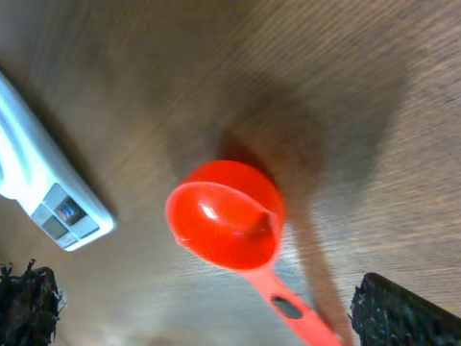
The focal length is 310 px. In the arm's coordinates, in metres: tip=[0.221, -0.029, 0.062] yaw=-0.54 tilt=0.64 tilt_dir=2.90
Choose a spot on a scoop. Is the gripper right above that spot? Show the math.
Scoop: at (225, 205)
Where the gripper would land: (303, 175)
Gap right in the image ≈ -0.036 m
Gap up in the image ≈ -0.030 m
Image right, in the arm's axes = (cos(yaw), sin(yaw)) = (cos(-0.54), sin(-0.54)) = (0.858, -0.514)
Image up, in the arm's axes = (-sin(yaw), cos(yaw)) = (0.514, 0.858)
Move = gap right · image right + gap up · image up = -0.036 · (0.858, -0.514) + (-0.030) · (0.514, 0.858) = (-0.046, -0.007) m
Goal = tip + move = (0.221, -0.029) + (-0.046, -0.007) = (0.175, -0.036) m
Length of the move = √((-0.046)² + (-0.007)²) = 0.047 m
Lined up (within 0.02 m)? 0.047 ≥ 0.02, so no
